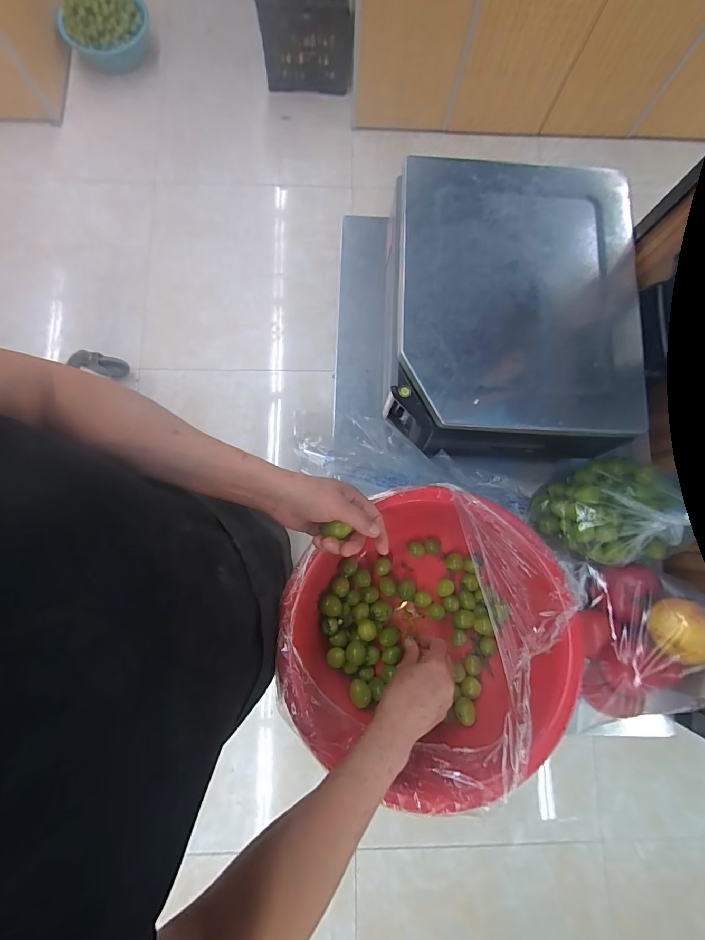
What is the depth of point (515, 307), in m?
0.452
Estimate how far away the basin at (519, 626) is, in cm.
48.0
